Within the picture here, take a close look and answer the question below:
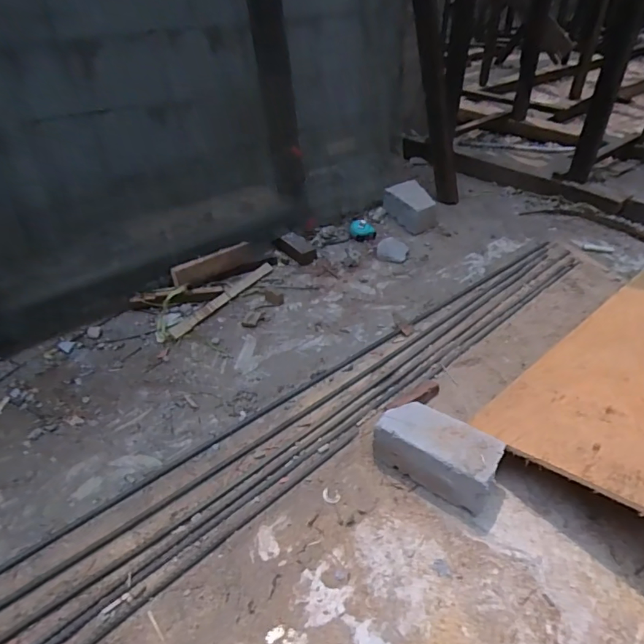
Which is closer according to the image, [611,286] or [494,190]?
[611,286]

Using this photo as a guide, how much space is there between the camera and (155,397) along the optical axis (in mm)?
1037

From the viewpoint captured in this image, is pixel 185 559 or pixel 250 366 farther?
pixel 250 366

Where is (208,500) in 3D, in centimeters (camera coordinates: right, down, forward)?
(-20.2, 31.8, 82.2)

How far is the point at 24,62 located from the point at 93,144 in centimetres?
27.2

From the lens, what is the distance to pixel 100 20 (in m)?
1.452

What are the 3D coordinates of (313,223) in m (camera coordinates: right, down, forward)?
(-0.032, -0.350, 1.637)

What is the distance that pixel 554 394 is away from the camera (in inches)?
35.46

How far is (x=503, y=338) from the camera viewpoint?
117.0cm

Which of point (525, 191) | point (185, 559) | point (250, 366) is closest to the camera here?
point (185, 559)

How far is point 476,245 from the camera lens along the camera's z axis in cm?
157.0

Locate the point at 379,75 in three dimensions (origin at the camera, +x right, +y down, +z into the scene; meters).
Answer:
(0.247, -1.063, 1.989)

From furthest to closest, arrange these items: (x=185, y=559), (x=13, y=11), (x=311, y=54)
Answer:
1. (x=311, y=54)
2. (x=13, y=11)
3. (x=185, y=559)

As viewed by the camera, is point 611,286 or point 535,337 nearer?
point 535,337

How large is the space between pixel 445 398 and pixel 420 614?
1.427ft

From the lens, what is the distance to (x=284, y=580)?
28.30 inches

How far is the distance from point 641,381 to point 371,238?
0.925 metres

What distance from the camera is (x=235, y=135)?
5.763 ft

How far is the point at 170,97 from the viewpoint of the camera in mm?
1619

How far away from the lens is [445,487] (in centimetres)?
79.8

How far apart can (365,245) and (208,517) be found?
3.342ft

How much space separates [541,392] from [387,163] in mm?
1543

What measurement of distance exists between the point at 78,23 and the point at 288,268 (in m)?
0.979
